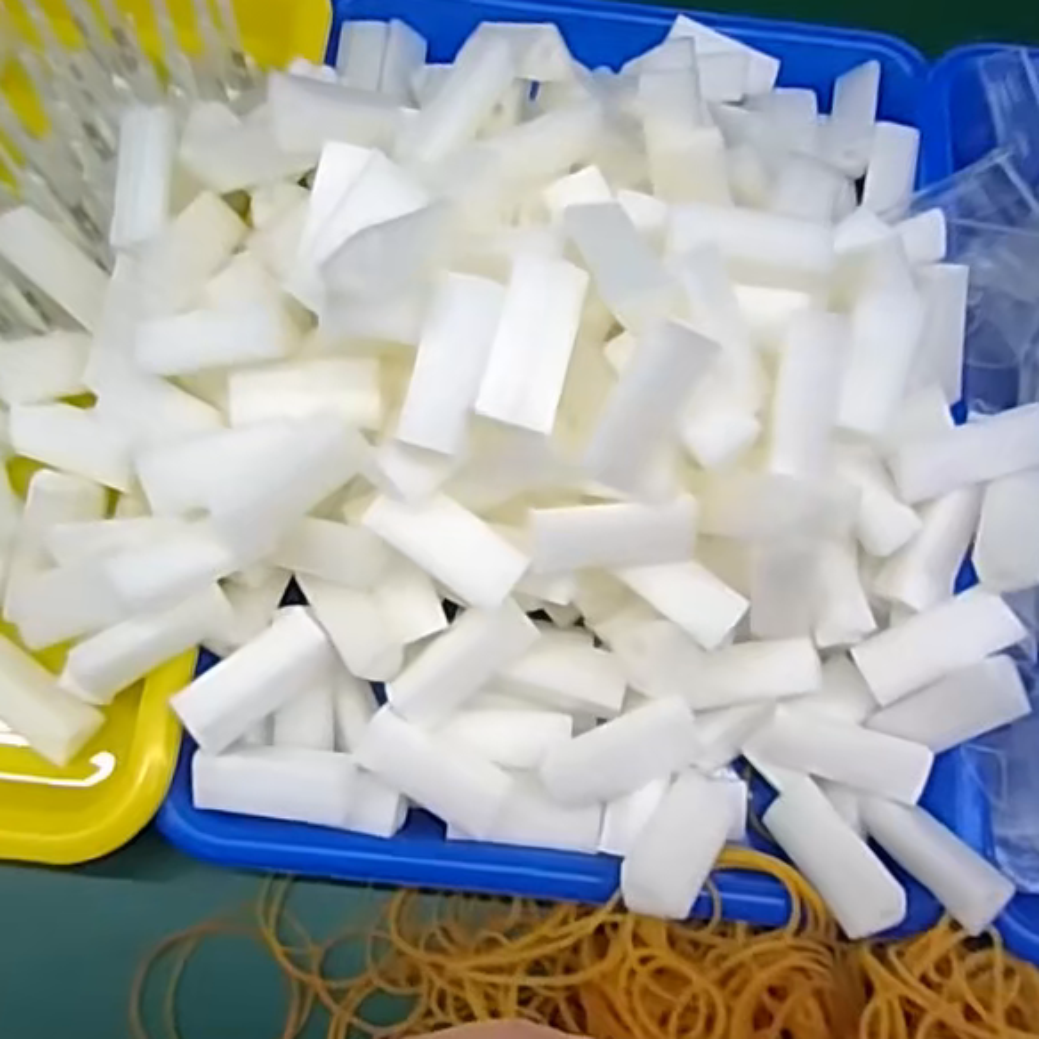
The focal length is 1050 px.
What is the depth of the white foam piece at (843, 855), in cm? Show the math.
Endpoints: (780, 772), (897, 925)
True size: about 5.6 cm
Apparent size = sqrt((897 - 780)^2 + (925 - 772)^2) = 193 px
Depth = focal length * true size / apparent size = 1050 * 5.6 / 193 = 30.5 cm
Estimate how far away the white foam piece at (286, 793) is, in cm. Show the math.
Endpoints: (191, 768), (407, 802)
True size: about 6.4 cm
Apparent size = sqrt((407 - 191)^2 + (802 - 768)^2) = 219 px
Depth = focal length * true size / apparent size = 1050 * 6.4 / 219 = 30.7 cm
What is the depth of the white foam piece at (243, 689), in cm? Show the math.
Endpoints: (188, 732), (321, 627)
True size: about 4.9 cm
Apparent size = sqrt((321 - 188)^2 + (732 - 627)^2) = 169 px
Depth = focal length * true size / apparent size = 1050 * 4.9 / 169 = 30.4 cm
